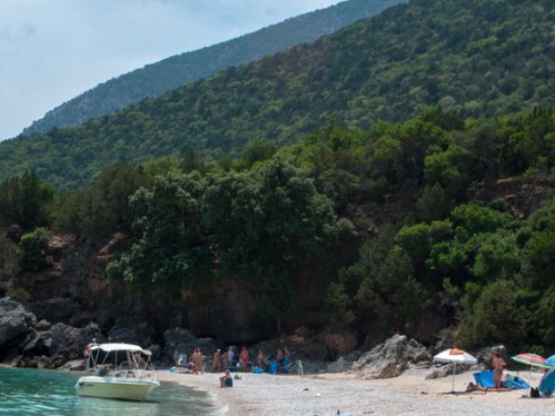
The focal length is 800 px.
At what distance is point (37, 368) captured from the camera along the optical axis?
52873 mm

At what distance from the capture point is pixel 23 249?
62.9 meters

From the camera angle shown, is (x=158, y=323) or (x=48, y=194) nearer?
(x=158, y=323)

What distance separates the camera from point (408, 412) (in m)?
22.1

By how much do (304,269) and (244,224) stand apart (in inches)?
203

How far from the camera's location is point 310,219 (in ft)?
169

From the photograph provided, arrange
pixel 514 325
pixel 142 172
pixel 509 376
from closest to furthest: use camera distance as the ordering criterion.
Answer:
1. pixel 509 376
2. pixel 514 325
3. pixel 142 172

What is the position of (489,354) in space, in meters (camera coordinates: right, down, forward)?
(9.44, 6.49, 34.98)

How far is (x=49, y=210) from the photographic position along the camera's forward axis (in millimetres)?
68679

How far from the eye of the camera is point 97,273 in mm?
61082

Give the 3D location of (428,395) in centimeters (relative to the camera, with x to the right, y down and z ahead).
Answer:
(523, 648, 2727)

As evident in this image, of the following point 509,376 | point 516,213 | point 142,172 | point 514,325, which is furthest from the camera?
point 142,172

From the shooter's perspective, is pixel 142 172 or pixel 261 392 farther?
pixel 142 172

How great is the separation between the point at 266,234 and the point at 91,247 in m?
16.8

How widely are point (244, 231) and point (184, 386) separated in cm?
1738

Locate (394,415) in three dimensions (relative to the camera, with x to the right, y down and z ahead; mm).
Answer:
(3178, 5644, 21460)

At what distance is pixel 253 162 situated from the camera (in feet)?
211

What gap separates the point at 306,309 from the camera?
176 ft

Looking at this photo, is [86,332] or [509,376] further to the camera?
[86,332]

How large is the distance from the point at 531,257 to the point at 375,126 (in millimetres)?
26772

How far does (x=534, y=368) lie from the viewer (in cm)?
3428

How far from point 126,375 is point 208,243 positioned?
23.5 metres

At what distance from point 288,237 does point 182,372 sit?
11891 millimetres
